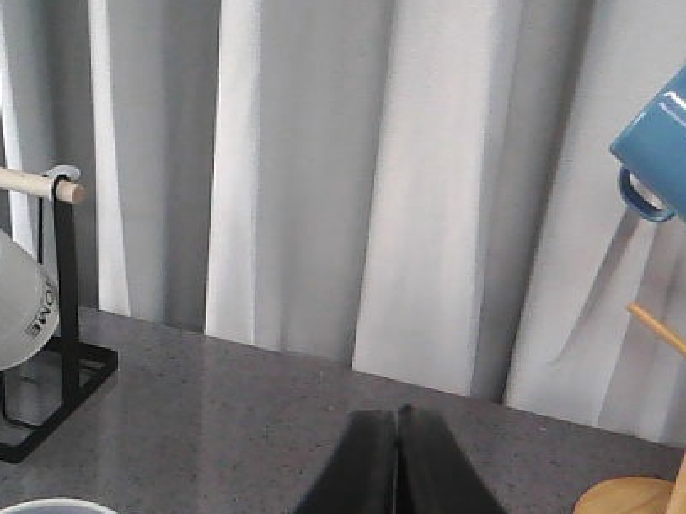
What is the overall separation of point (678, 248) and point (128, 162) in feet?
1.446

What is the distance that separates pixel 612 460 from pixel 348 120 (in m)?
0.334

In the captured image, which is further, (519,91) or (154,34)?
(154,34)

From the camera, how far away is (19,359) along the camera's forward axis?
0.565 metres

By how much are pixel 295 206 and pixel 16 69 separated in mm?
251

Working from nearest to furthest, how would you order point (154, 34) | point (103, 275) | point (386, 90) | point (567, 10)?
point (567, 10) < point (386, 90) < point (154, 34) < point (103, 275)

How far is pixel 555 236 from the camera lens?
61.9cm

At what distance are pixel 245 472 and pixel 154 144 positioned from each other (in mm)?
289

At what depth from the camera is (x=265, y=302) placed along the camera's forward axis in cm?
72.0

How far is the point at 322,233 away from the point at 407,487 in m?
0.609

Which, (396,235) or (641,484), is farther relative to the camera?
(396,235)

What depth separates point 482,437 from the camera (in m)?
0.639

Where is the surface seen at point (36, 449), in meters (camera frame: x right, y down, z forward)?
(-0.209, 0.132, 0.584)

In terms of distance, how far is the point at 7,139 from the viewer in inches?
28.40

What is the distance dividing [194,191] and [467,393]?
0.294 m

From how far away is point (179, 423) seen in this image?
0.624 metres

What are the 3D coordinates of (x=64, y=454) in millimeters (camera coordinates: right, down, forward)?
(-190, 135, 584)

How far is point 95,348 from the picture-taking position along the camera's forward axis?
0.679 m

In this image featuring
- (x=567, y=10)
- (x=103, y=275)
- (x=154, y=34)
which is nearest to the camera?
(x=567, y=10)

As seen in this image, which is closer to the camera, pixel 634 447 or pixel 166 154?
pixel 634 447

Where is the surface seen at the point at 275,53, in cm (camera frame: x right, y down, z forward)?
(-5.0, -15.1, 62.3)

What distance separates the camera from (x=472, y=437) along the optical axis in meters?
0.638

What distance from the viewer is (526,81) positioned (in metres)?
0.595
